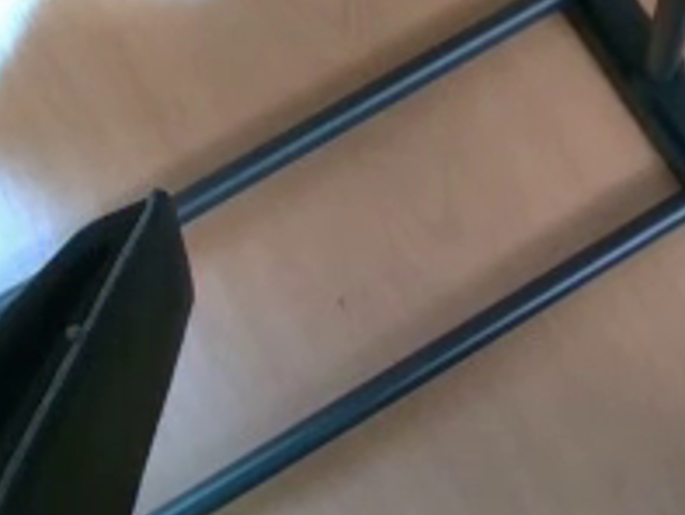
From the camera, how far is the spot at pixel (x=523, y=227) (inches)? About 28.0 inches
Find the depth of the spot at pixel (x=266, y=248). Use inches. About 28.8 inches
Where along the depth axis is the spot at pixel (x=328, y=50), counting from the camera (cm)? About 76.2 centimeters
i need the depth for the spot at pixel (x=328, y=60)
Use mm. About 760 millimeters
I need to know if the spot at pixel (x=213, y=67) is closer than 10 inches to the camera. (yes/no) No
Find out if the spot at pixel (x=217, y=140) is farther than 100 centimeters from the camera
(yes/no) No
